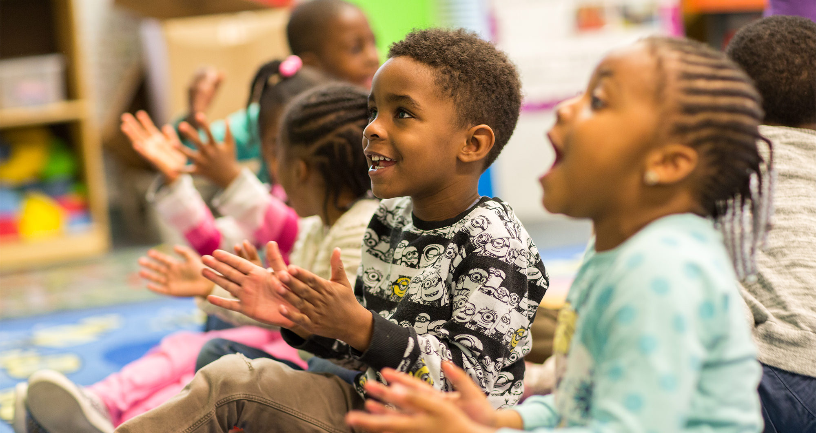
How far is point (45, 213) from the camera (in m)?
4.79
